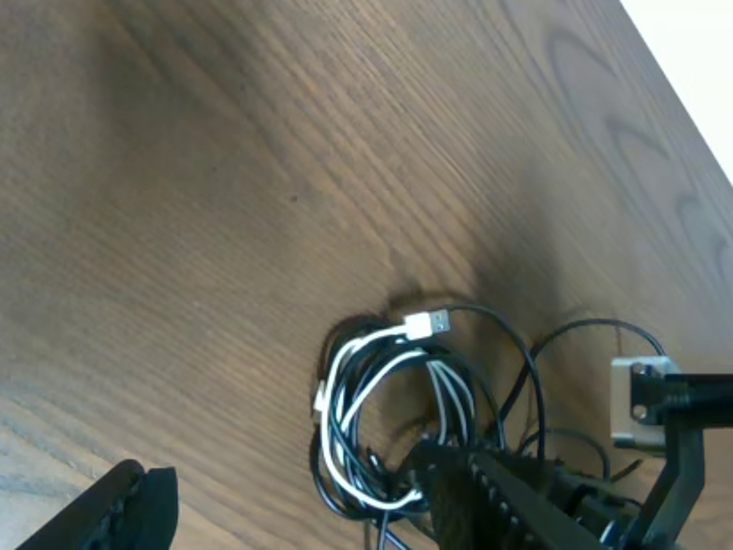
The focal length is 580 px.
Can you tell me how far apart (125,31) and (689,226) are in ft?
1.856

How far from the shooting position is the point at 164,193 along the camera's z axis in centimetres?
26.8

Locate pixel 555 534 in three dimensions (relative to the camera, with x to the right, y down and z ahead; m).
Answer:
(0.022, 0.030, 0.069)

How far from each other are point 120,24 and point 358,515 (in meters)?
0.290

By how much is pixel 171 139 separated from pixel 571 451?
0.391 meters

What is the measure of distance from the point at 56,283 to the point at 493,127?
311 mm

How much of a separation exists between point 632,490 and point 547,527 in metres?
0.541

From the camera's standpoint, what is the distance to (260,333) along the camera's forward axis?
11.85 inches

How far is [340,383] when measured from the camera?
321mm

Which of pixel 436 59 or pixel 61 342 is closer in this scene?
pixel 61 342

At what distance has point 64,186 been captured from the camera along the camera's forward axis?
0.783ft

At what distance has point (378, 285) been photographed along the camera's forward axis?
13.91 inches

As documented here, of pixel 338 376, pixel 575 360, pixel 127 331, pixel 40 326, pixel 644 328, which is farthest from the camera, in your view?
pixel 644 328

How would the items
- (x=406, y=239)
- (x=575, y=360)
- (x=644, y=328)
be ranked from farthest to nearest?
(x=644, y=328)
(x=575, y=360)
(x=406, y=239)

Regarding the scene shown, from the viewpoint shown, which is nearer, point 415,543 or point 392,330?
point 392,330

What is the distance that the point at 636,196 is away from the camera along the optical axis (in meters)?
0.550

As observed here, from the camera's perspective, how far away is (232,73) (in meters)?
0.292

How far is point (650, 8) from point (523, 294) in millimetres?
300

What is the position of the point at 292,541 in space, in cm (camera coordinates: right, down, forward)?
(-4.1, 14.7, 31.2)

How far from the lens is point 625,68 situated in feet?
1.776

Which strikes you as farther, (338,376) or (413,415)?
(413,415)

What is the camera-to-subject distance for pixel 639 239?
55.4 cm

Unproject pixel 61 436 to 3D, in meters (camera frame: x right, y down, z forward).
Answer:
(-0.133, 0.071, 0.237)
